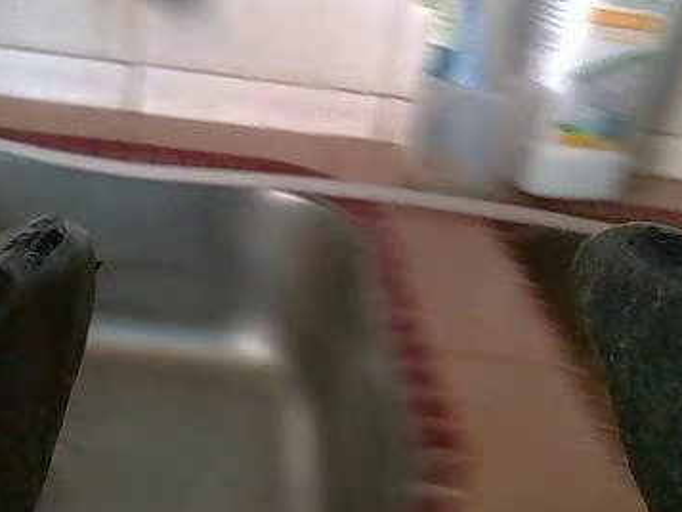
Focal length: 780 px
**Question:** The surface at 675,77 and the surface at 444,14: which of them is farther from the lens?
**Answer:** It's the surface at 675,77.

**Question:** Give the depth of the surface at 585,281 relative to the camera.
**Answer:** Around 10.4 centimetres.

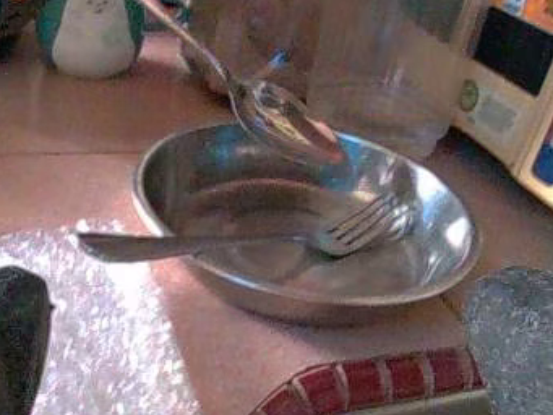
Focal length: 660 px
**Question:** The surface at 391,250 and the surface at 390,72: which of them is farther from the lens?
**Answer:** It's the surface at 390,72.

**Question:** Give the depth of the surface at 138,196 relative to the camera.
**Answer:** Around 28.7 centimetres.

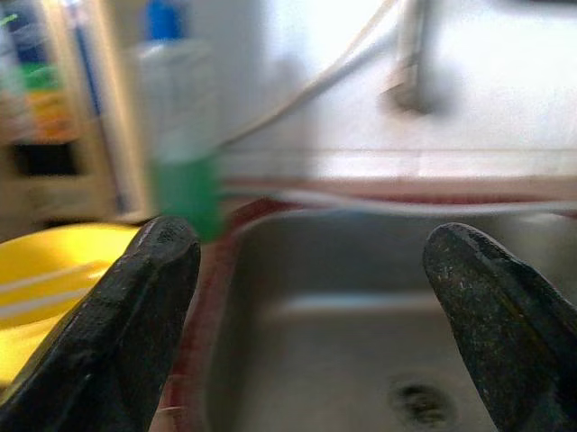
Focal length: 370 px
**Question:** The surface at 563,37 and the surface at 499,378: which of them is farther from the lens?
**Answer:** It's the surface at 563,37.

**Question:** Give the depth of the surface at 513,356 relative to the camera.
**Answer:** Around 6.7 centimetres.

